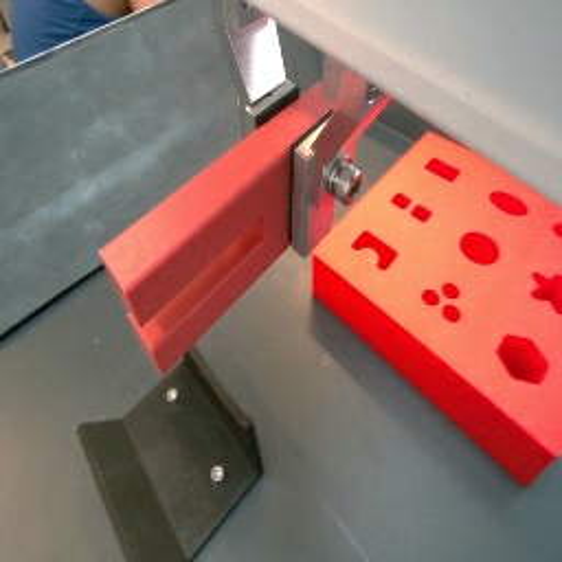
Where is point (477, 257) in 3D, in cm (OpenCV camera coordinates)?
(21.2, -1.8, 35.5)

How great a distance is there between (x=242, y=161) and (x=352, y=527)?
24.0 cm

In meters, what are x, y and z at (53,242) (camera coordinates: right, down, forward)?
(-0.268, -0.035, 0.412)

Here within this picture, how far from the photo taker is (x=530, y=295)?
0.993 ft

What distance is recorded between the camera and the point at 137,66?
0.469 metres

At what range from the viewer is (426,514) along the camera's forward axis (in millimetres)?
267

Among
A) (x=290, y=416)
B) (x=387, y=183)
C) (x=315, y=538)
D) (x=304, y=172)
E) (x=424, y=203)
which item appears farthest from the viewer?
(x=387, y=183)

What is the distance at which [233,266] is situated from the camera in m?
0.130

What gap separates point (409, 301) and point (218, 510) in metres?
0.212

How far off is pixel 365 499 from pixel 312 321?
14.1 centimetres

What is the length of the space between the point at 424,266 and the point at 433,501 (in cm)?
15.5

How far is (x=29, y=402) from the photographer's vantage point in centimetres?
34.6

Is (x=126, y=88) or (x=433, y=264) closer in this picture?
(x=433, y=264)

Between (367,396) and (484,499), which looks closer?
(484,499)

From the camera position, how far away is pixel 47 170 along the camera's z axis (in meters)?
0.416

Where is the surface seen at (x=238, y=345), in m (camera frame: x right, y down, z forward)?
(-0.038, 0.051, 0.361)

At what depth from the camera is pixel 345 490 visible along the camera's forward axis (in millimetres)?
281

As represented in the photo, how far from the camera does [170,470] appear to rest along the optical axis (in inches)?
11.53

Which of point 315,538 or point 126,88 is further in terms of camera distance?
point 126,88

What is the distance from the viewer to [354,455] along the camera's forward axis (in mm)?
294

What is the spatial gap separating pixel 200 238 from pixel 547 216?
0.393 metres

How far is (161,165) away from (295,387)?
0.298 m

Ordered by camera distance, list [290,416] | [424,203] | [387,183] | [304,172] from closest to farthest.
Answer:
[304,172] < [290,416] < [424,203] < [387,183]
